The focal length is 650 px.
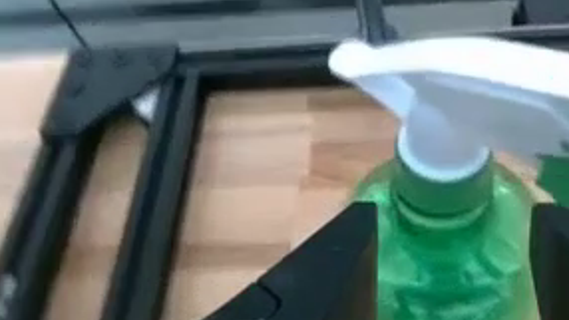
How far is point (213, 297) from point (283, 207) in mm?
54

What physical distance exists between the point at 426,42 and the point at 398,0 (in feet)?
4.972

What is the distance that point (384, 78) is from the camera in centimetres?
17.3

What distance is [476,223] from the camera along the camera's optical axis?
20.2cm

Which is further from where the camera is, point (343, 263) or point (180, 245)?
point (180, 245)

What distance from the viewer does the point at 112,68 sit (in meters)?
0.378

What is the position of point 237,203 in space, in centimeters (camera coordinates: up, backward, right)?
(-2.2, -33.8, -2.2)

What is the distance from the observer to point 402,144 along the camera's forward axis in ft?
0.619

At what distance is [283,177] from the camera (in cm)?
34.1

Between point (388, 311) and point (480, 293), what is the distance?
34mm

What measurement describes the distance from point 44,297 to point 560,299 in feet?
0.916

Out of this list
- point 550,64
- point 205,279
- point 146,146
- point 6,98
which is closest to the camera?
point 550,64

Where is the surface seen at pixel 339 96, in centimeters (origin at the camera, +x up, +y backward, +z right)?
(3.6, -36.4, 3.2)

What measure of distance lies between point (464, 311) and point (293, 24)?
146.8 cm

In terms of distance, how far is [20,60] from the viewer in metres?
0.425

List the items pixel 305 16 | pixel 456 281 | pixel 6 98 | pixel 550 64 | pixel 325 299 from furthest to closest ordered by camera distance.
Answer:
pixel 305 16 > pixel 6 98 > pixel 456 281 > pixel 550 64 > pixel 325 299

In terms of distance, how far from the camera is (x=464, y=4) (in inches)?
61.78

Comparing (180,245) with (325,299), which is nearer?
(325,299)

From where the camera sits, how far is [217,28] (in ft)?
5.480

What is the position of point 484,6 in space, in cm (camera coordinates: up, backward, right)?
(38.6, -155.1, 50.2)

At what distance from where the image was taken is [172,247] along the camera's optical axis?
32.4cm

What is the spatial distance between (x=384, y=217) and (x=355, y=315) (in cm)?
14.2

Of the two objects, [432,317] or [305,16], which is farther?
[305,16]
